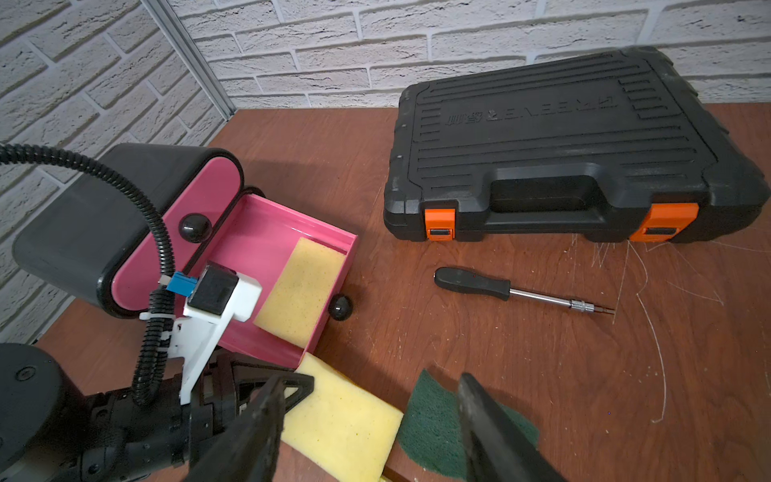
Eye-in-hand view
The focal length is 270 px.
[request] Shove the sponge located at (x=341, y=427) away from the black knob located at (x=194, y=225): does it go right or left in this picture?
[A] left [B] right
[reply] B
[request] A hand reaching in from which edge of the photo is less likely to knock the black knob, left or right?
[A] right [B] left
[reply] A
